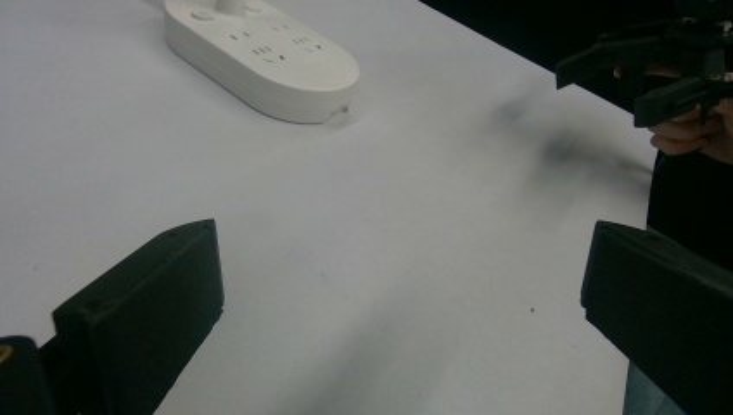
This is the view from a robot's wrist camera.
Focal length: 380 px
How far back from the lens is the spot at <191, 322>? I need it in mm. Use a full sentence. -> The range from the camera to the spot at <191, 322> is 74 mm.
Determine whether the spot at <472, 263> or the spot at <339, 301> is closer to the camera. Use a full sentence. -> Of the spot at <472, 263> and the spot at <339, 301>, the lower depth value goes to the spot at <339, 301>.
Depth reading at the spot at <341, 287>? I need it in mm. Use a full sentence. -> Looking through the camera, the spot at <341, 287> is about 202 mm away.
